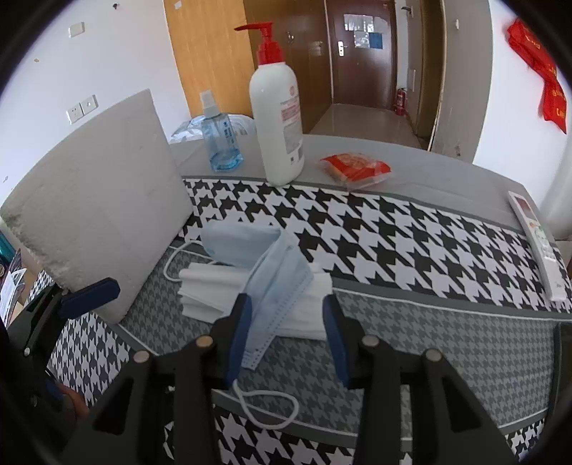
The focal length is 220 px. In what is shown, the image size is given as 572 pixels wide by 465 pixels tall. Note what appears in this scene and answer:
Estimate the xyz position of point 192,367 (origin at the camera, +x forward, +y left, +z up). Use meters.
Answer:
(0.062, 0.032, -0.042)

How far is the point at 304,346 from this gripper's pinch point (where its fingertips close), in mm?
38

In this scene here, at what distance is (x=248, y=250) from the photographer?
0.154 m

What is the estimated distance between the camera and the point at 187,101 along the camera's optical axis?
1214 mm

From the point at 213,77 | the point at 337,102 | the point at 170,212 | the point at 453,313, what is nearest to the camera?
the point at 453,313

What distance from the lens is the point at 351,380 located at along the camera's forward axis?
62 mm

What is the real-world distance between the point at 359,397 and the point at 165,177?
25.3 centimetres

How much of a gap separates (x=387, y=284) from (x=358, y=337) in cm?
9.6

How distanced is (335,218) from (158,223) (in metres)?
0.182

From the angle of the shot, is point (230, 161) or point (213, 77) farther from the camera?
point (213, 77)

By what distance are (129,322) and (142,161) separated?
152mm

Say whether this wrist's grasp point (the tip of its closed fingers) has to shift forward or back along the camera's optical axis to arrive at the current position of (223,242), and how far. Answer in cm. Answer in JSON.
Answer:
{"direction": "forward", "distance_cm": 3.4}

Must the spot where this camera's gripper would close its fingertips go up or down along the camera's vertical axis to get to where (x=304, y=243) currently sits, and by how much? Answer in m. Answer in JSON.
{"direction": "up", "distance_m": 0.037}

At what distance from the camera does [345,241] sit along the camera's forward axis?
196 mm

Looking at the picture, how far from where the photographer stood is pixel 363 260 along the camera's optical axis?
18.0 centimetres

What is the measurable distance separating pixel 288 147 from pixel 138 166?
0.159 metres

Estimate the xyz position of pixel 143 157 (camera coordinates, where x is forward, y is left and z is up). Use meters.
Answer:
(0.159, 0.131, 0.079)

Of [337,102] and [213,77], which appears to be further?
[337,102]

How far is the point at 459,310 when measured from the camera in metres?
0.133

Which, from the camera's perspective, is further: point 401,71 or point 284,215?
point 401,71

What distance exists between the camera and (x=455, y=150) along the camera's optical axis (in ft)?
3.344

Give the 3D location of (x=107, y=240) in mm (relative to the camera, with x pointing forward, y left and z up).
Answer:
(140, 152, 3)

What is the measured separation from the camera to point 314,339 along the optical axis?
14.1 centimetres

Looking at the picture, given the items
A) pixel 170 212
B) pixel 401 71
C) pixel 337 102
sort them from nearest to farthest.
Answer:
pixel 170 212 < pixel 401 71 < pixel 337 102

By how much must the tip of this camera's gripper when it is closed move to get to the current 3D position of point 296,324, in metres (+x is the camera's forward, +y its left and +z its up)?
(0.013, -0.006, -0.019)

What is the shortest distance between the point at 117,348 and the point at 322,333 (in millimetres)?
187

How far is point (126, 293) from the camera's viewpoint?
0.542 feet
